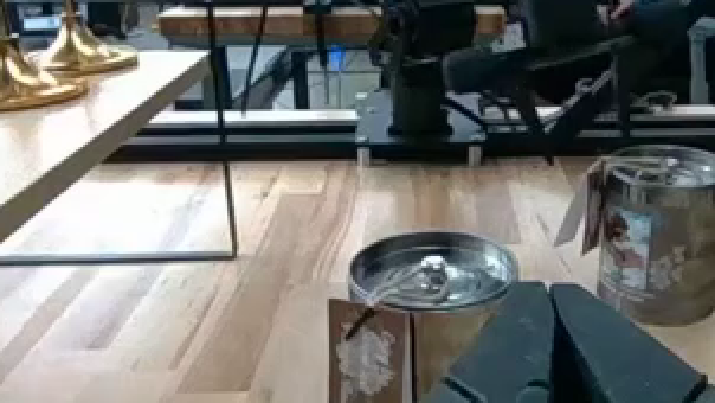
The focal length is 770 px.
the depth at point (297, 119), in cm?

approx. 79.9 cm

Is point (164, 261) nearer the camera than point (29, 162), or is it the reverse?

point (29, 162)

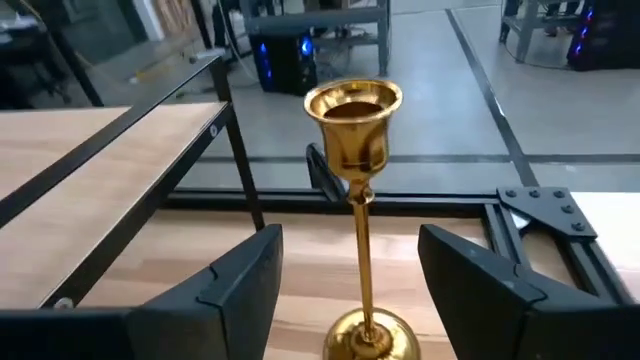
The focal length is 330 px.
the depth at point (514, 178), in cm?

approx. 160.4 cm

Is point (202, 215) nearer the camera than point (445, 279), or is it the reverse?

point (445, 279)

